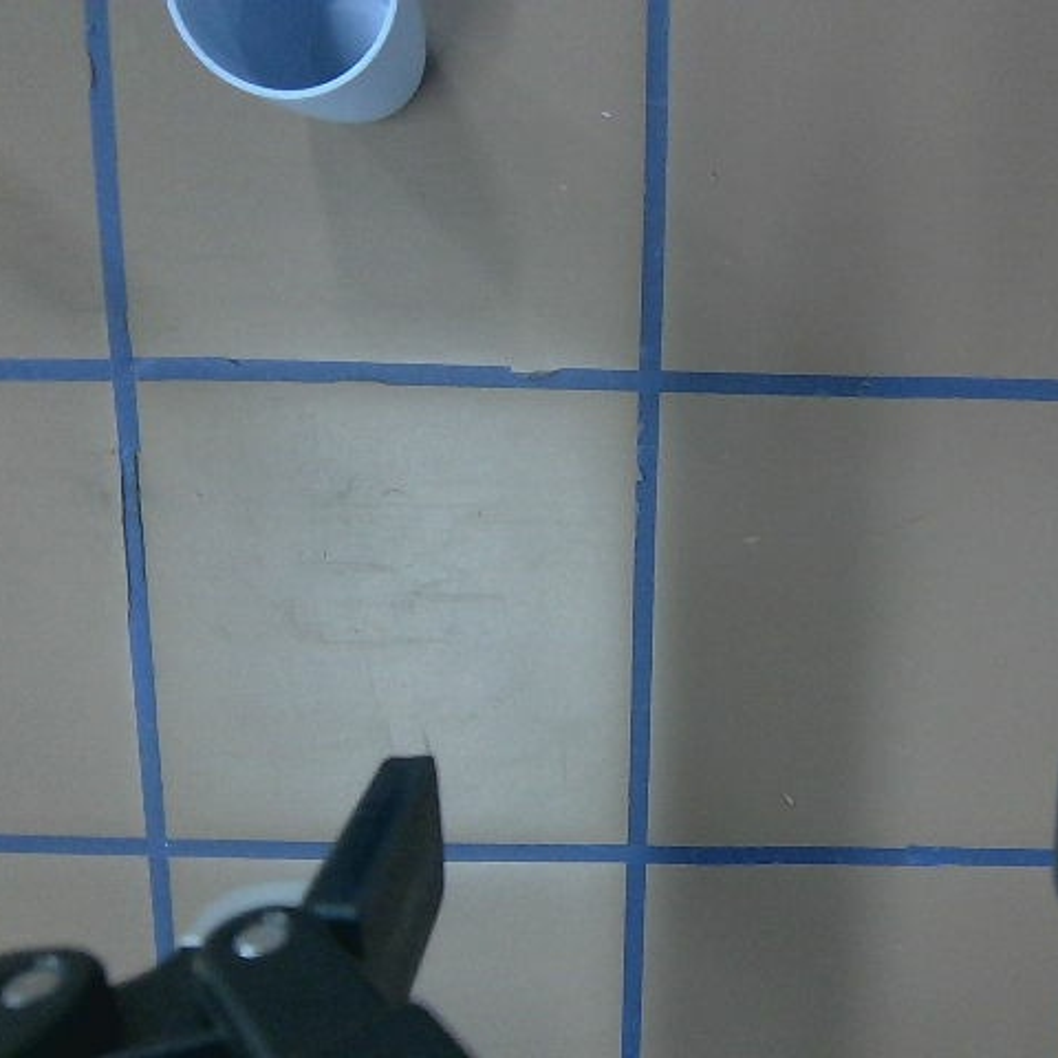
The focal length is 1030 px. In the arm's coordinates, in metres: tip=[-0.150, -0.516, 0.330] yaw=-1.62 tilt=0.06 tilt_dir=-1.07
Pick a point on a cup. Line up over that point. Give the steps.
Cup: at (281, 49)
Going straight down, the gripper lands at: (675, 488)
Gap right in the image ≈ -0.158 m
Gap up in the image ≈ 0.187 m
Image right, in the arm's axes = (cos(yaw), sin(yaw)) = (cos(-1.62), sin(-1.62)) = (-0.049, -0.999)
Image up, in the arm's axes = (-sin(yaw), cos(yaw)) = (0.999, -0.049)
Move = gap right × image right + gap up × image up = -0.158 × (-0.049, -0.999) + 0.187 × (0.999, -0.049) = (0.195, 0.149) m
New position = tip + move = (-0.150, -0.516) + (0.195, 0.149) = (0.045, -0.367) m
Length of the move = √(0.195² + 0.149²) = 0.245 m
Already lined up (within 0.02 m)? 0.245 ≥ 0.02, so no
